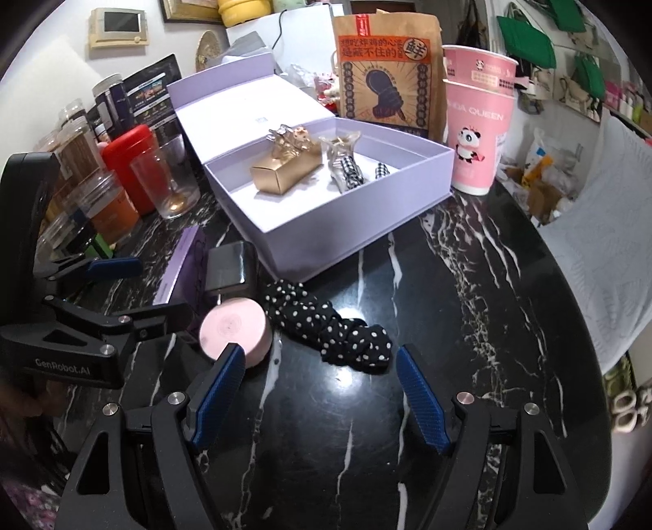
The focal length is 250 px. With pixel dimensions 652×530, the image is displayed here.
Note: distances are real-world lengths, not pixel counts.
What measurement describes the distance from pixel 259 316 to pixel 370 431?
0.326 ft

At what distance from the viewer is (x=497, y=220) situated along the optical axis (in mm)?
219

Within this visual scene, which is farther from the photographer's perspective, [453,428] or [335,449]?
[335,449]

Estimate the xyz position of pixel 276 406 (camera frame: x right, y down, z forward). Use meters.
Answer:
(-0.027, 0.079, 0.138)

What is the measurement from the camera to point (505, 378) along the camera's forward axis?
0.121 meters

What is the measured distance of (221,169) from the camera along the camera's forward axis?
30.3cm

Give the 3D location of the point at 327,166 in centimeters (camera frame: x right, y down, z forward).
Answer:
(0.8, -15.9, 33.3)

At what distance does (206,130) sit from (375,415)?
1.366 feet

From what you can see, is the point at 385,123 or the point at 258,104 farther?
the point at 258,104

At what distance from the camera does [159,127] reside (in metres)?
0.347

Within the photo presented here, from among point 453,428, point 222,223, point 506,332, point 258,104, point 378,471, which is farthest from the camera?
point 258,104

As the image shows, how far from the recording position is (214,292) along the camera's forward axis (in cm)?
16.5

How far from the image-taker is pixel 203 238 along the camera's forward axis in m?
0.199

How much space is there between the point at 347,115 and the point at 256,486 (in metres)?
0.452

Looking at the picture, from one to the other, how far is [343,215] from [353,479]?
0.175m

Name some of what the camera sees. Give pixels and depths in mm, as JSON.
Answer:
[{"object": "glossy black marble-look table", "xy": [469, 285], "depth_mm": 173}, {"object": "dotted fabric scrunchie", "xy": [326, 326], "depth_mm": 143}, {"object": "smooth pink compact", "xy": [234, 328], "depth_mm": 154}]

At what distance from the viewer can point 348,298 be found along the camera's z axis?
185 mm

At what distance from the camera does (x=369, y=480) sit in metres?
0.102
